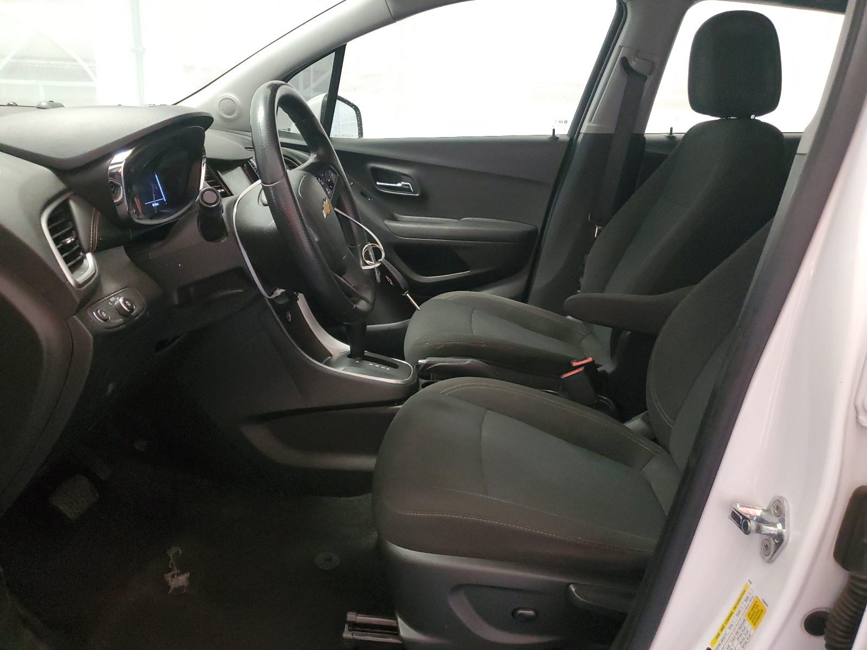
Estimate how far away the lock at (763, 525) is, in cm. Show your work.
Endpoints: (773, 498), (773, 560)
Physical size ~ 5.3 cm
Apparent size = 560 - 498 = 62 px
Focal length ~ 650 px
Depth = focal length * physical size / apparent size = 650 * 5.3 / 62 = 55.6 cm
